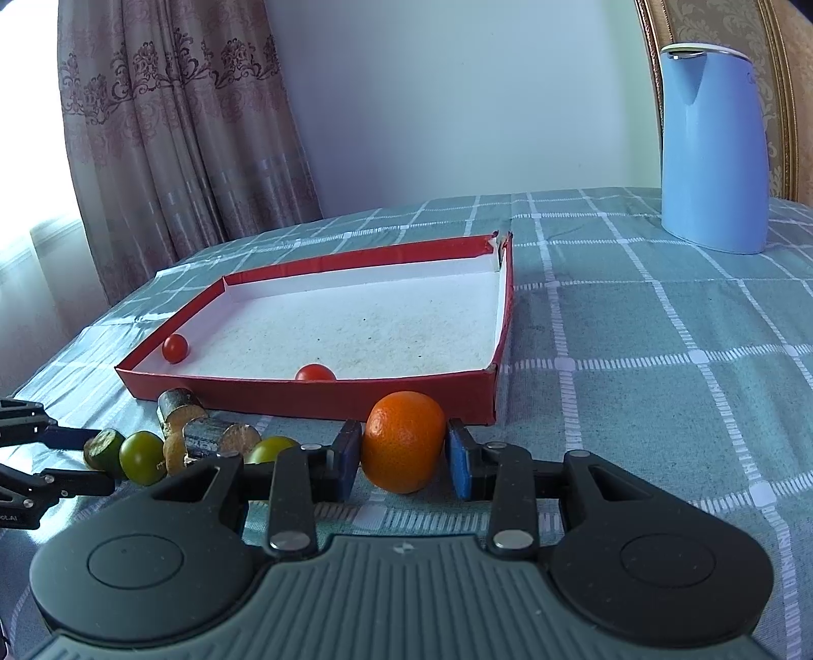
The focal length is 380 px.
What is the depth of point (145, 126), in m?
0.762
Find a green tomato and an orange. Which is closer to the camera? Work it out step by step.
Green tomato: at (139, 455), depth ≈ 18.1 cm
Orange: at (405, 429), depth ≈ 12.6 cm
Depths: 12.6 < 18.1
Closer to the camera: orange
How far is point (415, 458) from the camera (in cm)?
12.5
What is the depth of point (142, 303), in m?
0.568
